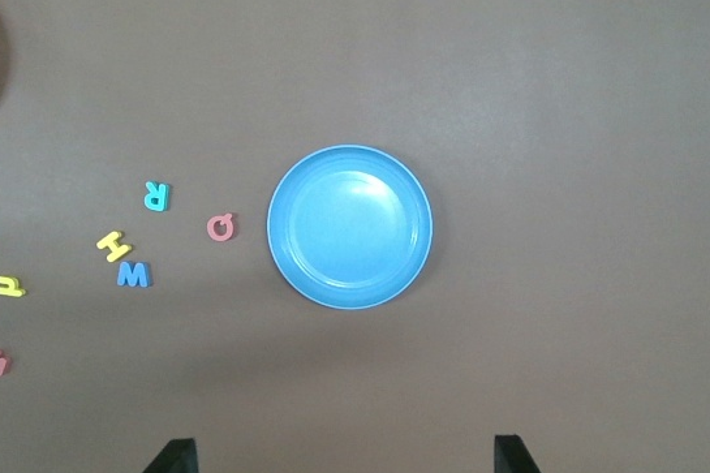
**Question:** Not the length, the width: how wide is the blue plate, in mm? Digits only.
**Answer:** 196

